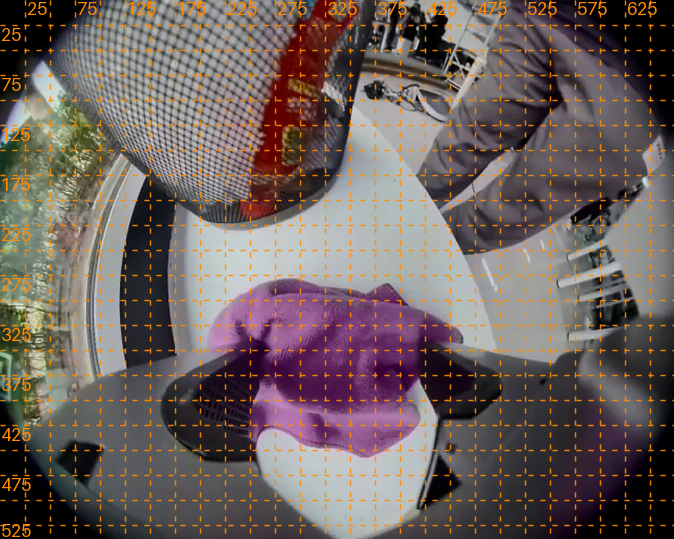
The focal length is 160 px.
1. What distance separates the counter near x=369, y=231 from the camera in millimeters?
160 mm
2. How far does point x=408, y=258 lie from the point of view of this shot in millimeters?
155 mm
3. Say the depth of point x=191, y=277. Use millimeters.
146 mm
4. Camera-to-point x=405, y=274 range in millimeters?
153 mm
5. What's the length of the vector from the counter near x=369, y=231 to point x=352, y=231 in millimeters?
17 mm
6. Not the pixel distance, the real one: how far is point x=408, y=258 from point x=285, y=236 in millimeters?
127 mm
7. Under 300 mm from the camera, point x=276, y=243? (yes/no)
Yes
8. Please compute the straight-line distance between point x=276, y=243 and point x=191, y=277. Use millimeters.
114 mm
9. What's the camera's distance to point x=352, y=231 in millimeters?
160 mm
